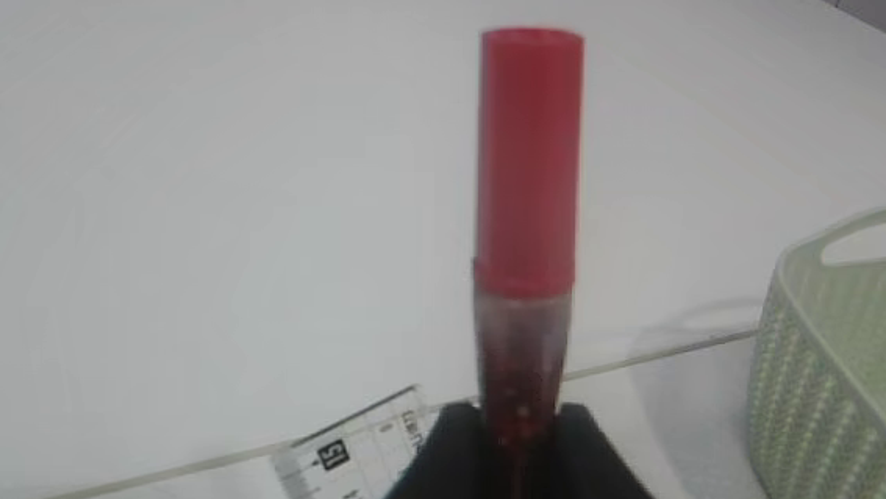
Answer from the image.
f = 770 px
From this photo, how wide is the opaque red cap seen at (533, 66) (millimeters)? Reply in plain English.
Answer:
To fit around the opaque red cap seen at (533, 66), the fingers should spread 12 mm.
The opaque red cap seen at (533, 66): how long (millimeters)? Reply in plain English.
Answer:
Physically, the opaque red cap seen at (533, 66) is about 33 mm in length.
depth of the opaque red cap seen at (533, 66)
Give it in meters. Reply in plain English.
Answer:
The depth of the opaque red cap seen at (533, 66) is 0.089 m.
